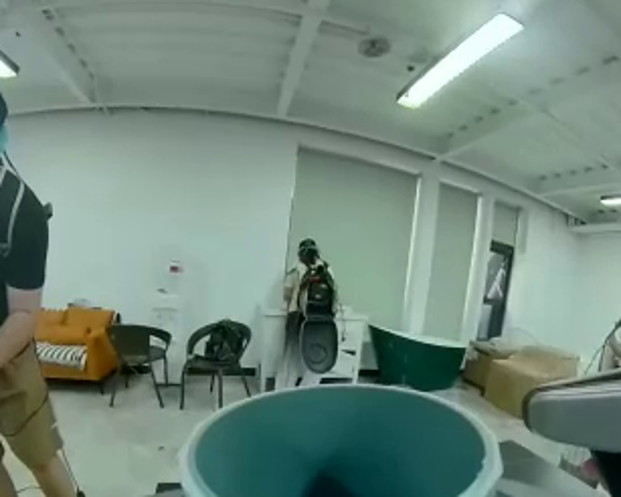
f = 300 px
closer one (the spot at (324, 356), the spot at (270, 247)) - The spot at (324, 356).
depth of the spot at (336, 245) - 3.3 metres.
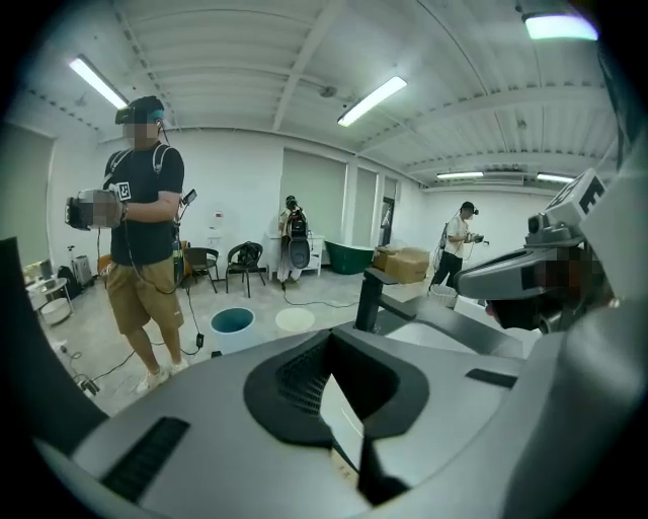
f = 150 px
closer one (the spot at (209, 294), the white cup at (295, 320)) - The white cup at (295, 320).
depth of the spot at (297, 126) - 2.2 metres.
